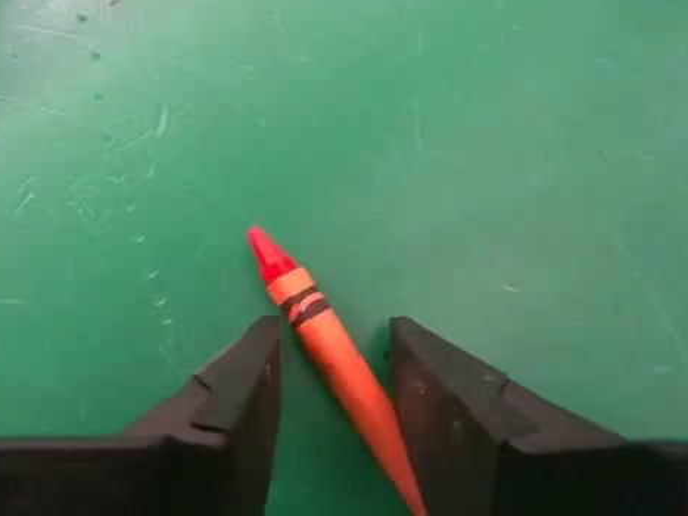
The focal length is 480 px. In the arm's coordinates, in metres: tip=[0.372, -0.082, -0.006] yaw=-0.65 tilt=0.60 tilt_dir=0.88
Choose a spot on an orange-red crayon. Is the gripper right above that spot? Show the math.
Orange-red crayon: pixel (324, 339)
Where the gripper would land: (337, 338)
Gap right in the image ≈ -0.003 m
Gap up in the image ≈ -0.001 m
Image right, in the arm's axes = (cos(yaw), sin(yaw)) = (cos(-0.65), sin(-0.65)) = (0.796, -0.605)
Image up, in the arm's axes = (-sin(yaw), cos(yaw)) = (0.605, 0.796)
Move = gap right × image right + gap up × image up = -0.003 × (0.796, -0.605) + (-0.001) × (0.605, 0.796) = (-0.003, 0.001) m
Target = tip + move = (0.372, -0.082) + (-0.003, 0.001) = (0.369, -0.081) m
Distance to move = √((-0.003)² + 0.001²) = 0.003 m
Lined up (within 0.02 m)? 0.003 < 0.02, so yes
